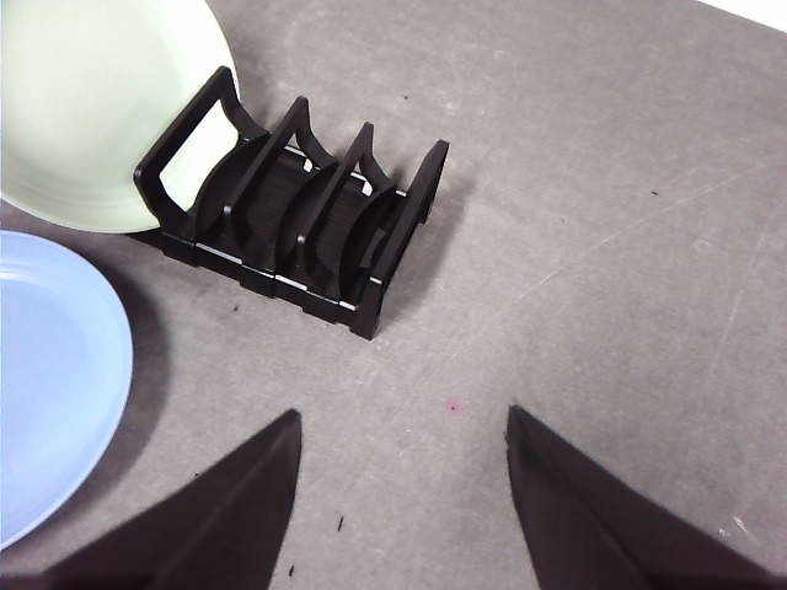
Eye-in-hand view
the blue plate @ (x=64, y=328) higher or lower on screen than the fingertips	Higher.
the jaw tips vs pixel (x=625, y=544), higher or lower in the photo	Higher.
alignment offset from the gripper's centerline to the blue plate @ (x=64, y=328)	0.211 m left, 0.074 m down.
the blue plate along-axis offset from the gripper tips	0.212 m.
